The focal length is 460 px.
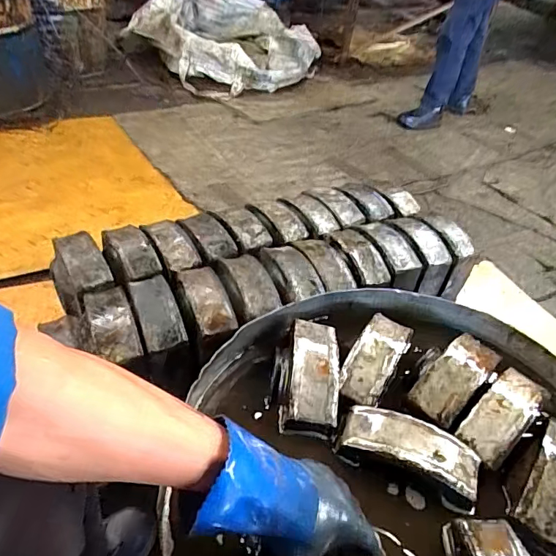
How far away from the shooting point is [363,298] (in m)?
0.713

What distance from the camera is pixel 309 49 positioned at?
218.1cm

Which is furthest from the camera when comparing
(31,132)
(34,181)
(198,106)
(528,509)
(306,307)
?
(198,106)

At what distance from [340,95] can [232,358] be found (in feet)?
5.985

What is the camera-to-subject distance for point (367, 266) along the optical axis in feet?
2.712

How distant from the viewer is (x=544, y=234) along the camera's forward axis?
163.2 cm

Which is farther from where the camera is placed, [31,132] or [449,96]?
[449,96]

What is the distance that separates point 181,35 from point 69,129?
630 mm

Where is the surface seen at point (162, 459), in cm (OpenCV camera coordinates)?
(-9.1, 14.4, 36.2)

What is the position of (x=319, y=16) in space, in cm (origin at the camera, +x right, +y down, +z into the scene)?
(21.4, -135.6, 237.2)

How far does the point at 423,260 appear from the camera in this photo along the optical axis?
0.870 m

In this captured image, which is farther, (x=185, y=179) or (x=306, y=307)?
(x=185, y=179)

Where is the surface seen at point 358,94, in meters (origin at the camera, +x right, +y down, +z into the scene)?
(0.382, -0.874, 2.182)

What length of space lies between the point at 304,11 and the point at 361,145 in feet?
3.461

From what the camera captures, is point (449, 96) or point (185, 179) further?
point (449, 96)

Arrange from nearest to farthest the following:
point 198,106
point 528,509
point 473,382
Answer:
point 528,509 < point 473,382 < point 198,106

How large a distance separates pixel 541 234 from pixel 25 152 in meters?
1.833

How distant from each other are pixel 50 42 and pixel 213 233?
5.074 ft

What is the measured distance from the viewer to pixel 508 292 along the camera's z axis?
1.353 m

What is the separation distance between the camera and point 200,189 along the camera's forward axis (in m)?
1.593

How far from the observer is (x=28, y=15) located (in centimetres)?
161.1

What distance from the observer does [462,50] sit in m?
2.133

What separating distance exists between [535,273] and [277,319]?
1162mm
